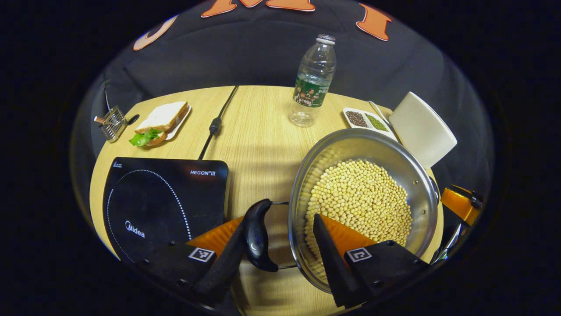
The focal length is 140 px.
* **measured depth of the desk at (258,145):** 238 millimeters
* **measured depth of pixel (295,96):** 238 millimeters
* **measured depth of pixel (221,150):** 221 millimeters
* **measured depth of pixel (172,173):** 132 millimeters
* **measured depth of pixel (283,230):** 158 millimeters
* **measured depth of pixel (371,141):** 195 millimeters
